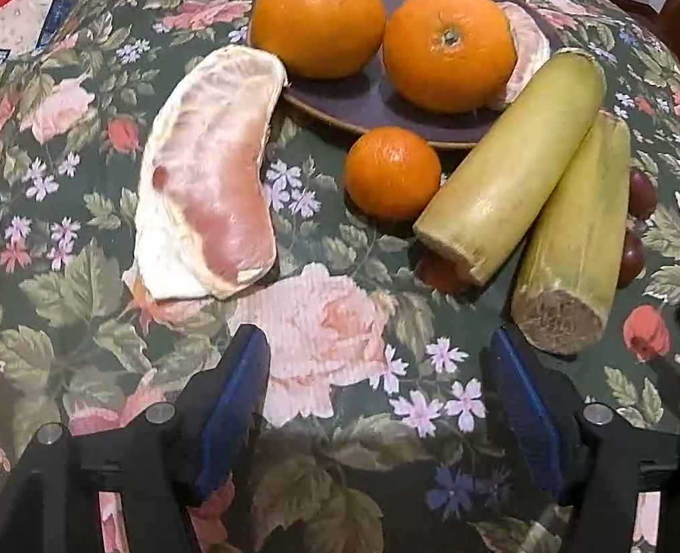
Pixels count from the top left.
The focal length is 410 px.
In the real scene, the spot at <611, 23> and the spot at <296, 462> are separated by 16.0 in, point to point.
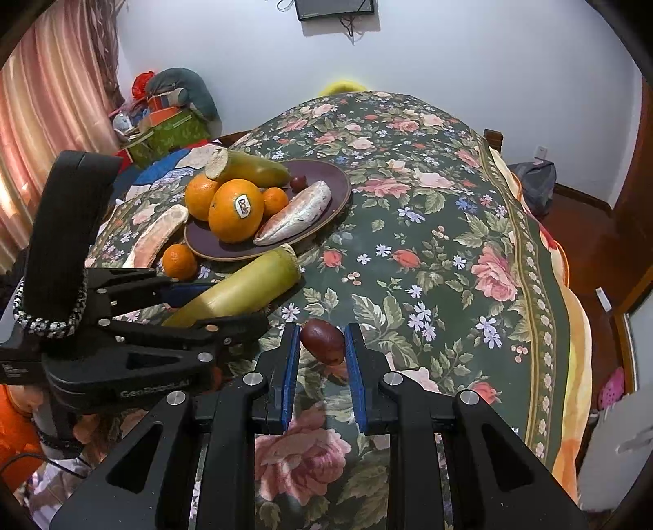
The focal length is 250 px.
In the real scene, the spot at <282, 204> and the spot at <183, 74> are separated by 65.8 in, point to point.
